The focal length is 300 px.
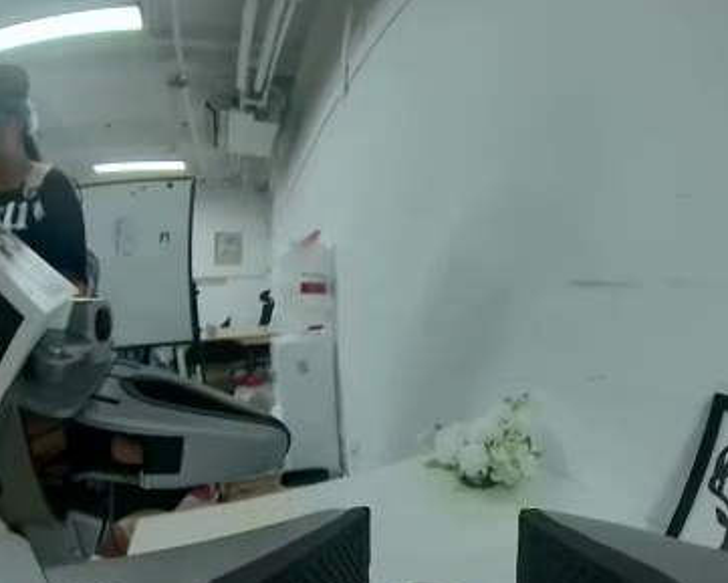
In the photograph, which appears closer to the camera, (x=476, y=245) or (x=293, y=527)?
(x=293, y=527)

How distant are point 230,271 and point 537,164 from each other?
17.521ft

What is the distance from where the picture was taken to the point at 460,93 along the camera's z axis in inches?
27.23

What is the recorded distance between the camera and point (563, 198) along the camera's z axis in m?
0.417

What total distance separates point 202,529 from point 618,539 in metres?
0.465

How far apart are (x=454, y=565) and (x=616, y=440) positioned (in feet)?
0.922

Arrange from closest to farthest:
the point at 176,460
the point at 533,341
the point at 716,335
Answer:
the point at 176,460 < the point at 716,335 < the point at 533,341

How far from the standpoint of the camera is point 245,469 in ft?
0.462

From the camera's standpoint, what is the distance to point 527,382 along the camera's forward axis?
45.8cm

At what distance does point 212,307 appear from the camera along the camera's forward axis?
5.107 meters

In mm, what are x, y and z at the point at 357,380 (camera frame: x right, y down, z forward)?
(-36, 388, 1328)

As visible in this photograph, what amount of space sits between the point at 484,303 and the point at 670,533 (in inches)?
19.50

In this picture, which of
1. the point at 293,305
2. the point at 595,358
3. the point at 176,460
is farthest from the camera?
the point at 293,305

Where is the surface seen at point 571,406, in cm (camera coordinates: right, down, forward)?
(31.3, 16.9, 36.8)

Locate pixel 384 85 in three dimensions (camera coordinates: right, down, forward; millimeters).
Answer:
(42, -821, 1162)

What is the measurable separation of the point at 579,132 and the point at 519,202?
15.9cm

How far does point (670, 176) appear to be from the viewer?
0.846 ft

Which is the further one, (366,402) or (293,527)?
(366,402)

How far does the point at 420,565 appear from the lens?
237mm

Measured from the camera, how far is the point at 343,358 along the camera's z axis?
5.047 feet

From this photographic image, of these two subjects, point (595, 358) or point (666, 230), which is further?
point (595, 358)

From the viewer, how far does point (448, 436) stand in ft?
1.284

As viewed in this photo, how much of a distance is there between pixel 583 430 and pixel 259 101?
3.544 m
